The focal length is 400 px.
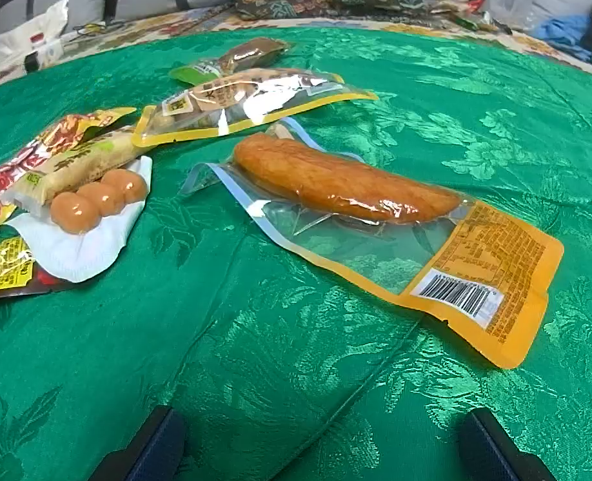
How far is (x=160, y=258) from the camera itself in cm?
16.7

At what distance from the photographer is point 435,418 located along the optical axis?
10.9 cm

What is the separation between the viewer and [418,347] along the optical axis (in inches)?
5.04

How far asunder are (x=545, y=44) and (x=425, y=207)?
40.66 inches

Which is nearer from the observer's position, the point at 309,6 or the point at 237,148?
the point at 237,148

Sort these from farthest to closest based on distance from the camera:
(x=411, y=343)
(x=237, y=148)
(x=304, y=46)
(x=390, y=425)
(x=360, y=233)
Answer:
1. (x=304, y=46)
2. (x=237, y=148)
3. (x=360, y=233)
4. (x=411, y=343)
5. (x=390, y=425)

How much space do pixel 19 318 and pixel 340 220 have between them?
5.96 inches

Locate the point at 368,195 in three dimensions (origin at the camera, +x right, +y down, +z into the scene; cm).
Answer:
(3.0, -1.9, 16.5)

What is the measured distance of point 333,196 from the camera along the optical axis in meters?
0.166

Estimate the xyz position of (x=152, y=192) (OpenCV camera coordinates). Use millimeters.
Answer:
(-77, -28, 204)

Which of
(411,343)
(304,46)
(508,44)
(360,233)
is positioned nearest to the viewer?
(411,343)

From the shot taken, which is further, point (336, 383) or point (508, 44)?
point (508, 44)

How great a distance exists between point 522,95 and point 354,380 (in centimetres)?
32.1

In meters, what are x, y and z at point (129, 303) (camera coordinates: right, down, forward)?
(-0.067, 0.023, 0.150)

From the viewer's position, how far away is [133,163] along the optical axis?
0.691ft

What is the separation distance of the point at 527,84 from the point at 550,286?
28.7cm

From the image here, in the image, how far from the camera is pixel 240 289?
0.151m

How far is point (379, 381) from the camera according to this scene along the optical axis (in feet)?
0.394

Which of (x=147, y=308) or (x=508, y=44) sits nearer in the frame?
(x=147, y=308)

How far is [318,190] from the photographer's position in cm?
16.8

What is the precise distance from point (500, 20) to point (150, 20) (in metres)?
0.987

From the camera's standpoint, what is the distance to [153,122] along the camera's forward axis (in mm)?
225

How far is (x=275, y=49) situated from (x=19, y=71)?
1022 mm
